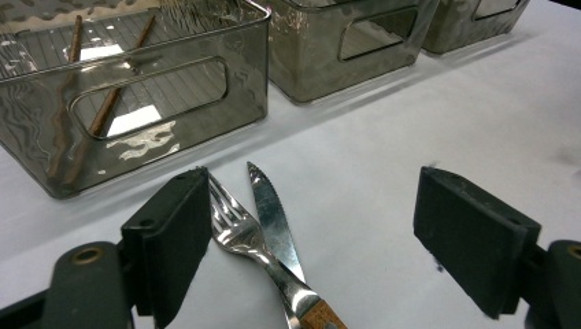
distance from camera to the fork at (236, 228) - 16.5 cm.
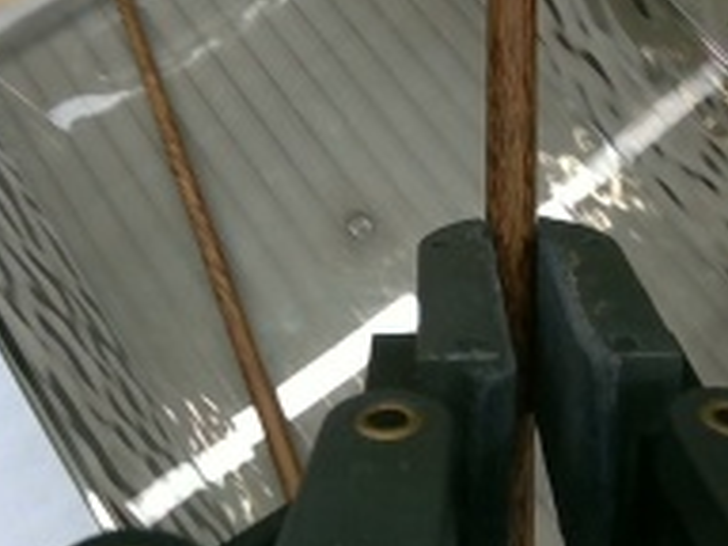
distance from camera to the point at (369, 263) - 23.9 cm.
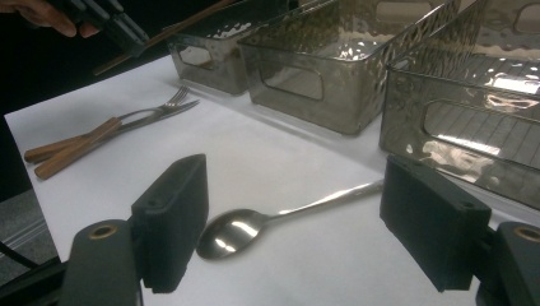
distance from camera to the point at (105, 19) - 29.0 cm.
